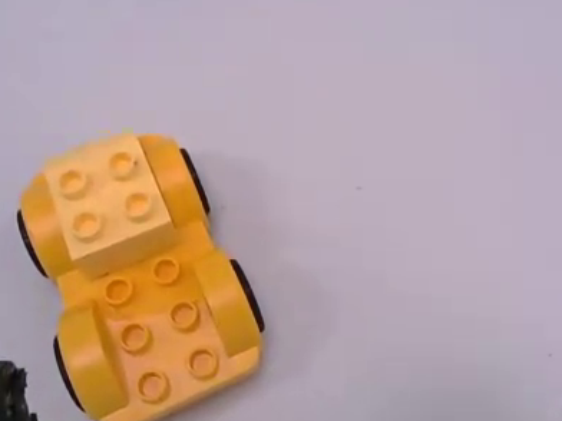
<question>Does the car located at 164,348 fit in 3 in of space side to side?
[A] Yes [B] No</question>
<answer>A</answer>
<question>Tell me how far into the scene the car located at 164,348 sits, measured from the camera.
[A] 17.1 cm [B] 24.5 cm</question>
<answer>A</answer>
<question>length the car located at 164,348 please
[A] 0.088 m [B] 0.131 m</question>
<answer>A</answer>
